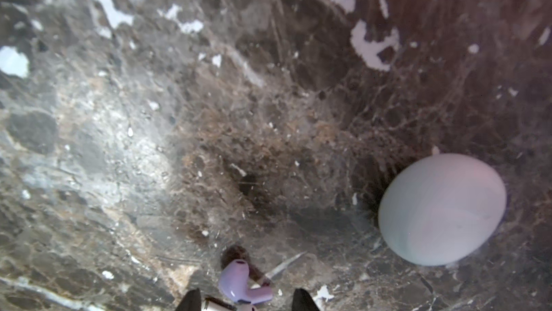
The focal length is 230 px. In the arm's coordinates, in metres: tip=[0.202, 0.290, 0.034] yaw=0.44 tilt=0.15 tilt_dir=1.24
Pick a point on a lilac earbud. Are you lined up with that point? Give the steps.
Lilac earbud: pixel (234, 276)
Where the gripper would land: (242, 269)
Offset right in the picture ~ -0.004 m
Offset up in the picture ~ -0.001 m
Picture right, in the arm's axes = (cos(yaw), sin(yaw)) = (cos(0.44), sin(0.44)) = (0.905, 0.426)
Picture up, in the arm's axes = (-sin(yaw), cos(yaw)) = (-0.426, 0.905)
Move = offset right * picture right + offset up * picture up = -0.004 * (0.905, 0.426) + (-0.001) * (-0.426, 0.905) = (-0.003, -0.003) m
New position = tip + move = (0.202, 0.290) + (-0.003, -0.003) = (0.199, 0.287) m
Length of the move = sqrt((-0.003)**2 + (-0.003)**2) = 0.004 m
Lined up (within 0.02 m)? 0.004 < 0.02, so yes
